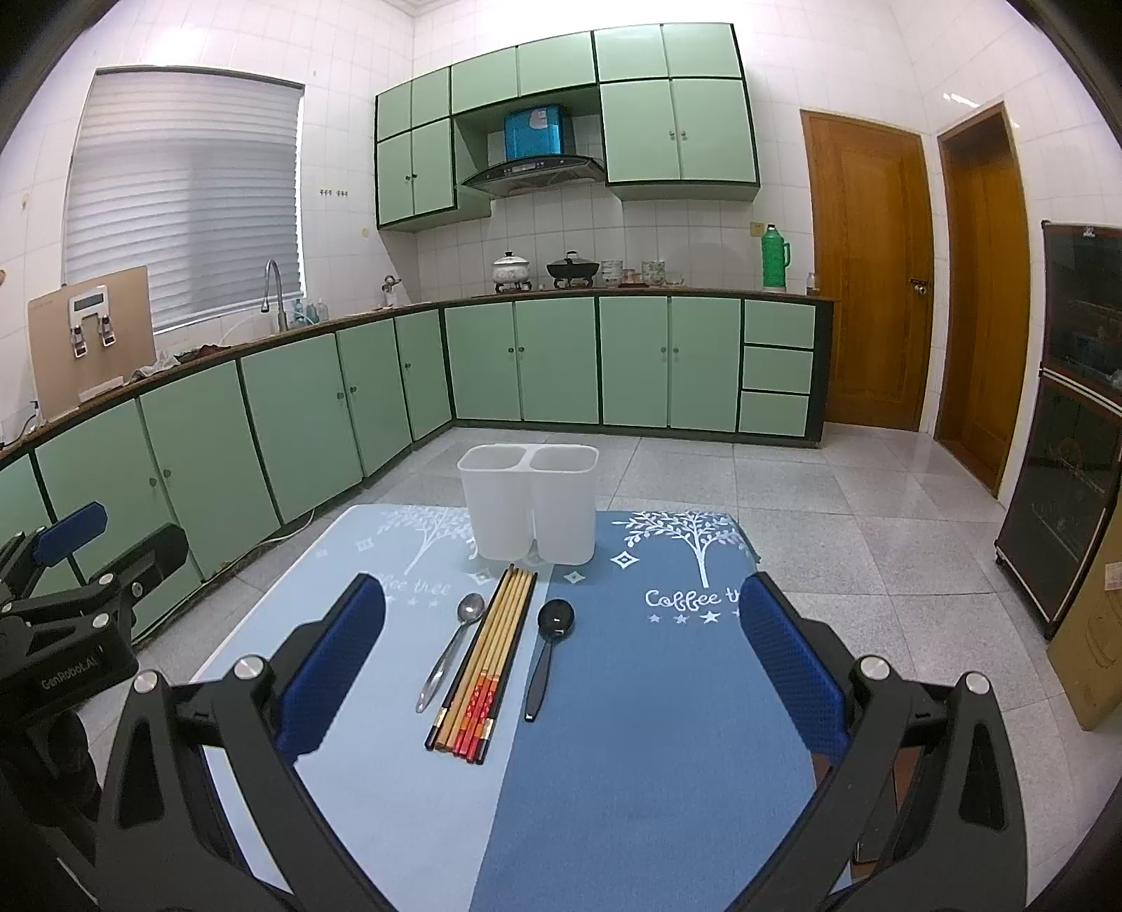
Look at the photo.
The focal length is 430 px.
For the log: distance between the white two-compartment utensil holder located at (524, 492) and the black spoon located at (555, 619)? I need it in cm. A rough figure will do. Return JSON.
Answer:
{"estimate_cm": 14}
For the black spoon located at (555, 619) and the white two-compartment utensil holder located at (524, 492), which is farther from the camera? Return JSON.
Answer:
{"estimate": "white two-compartment utensil holder"}
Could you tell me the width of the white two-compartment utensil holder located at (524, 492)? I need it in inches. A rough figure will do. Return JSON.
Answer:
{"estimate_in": 6}
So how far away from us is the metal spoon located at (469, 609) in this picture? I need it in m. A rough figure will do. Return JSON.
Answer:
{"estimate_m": 0.42}
